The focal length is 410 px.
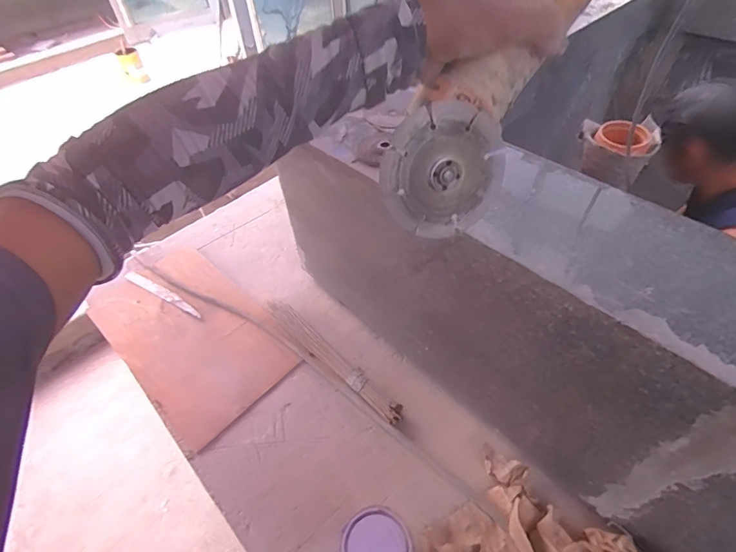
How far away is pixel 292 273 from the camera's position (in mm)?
1099

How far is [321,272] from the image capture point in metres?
0.96

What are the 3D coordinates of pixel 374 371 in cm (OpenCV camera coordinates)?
(1.5, 20.8, 88.5)

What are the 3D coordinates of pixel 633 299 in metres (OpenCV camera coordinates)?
(0.276, 0.024, 0.424)

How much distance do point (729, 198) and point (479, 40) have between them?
44.48 inches

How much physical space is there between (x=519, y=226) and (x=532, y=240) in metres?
0.03

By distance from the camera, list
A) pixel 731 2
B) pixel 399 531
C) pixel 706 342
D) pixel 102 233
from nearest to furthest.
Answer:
pixel 102 233, pixel 706 342, pixel 399 531, pixel 731 2

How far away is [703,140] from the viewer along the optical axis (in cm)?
103.8

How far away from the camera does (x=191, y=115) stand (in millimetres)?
264

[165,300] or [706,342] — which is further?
[165,300]

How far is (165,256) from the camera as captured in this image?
1.17 meters

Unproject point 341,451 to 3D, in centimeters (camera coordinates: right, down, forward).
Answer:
(-4.9, 33.0, 76.6)

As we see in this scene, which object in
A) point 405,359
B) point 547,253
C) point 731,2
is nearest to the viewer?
point 547,253

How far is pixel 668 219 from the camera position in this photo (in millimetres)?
508

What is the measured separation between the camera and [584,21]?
3.246ft

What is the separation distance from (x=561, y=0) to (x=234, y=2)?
2.50 meters

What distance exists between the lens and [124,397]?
5.687 ft

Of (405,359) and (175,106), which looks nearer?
(175,106)

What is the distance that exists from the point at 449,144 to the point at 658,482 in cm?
49.7

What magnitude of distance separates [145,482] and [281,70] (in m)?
1.75

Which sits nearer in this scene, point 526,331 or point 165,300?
point 526,331

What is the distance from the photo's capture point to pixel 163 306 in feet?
3.32

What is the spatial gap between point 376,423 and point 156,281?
0.68 meters
